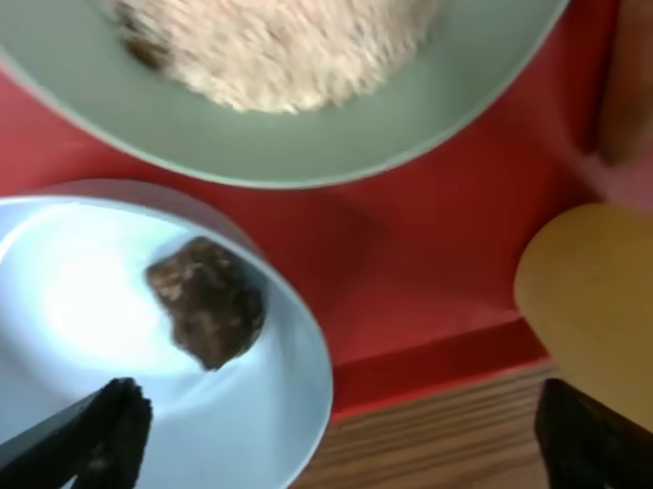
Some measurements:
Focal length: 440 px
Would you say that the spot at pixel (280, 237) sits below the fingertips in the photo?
No.
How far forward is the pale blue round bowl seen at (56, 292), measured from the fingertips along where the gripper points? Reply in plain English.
Along where the gripper points, the separation between its tips and the pale blue round bowl seen at (56, 292) is 0.047 m.
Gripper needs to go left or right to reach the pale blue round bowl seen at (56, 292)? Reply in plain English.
To grasp the pale blue round bowl seen at (56, 292), the jaws have to slide left.
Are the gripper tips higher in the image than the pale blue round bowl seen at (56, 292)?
No.
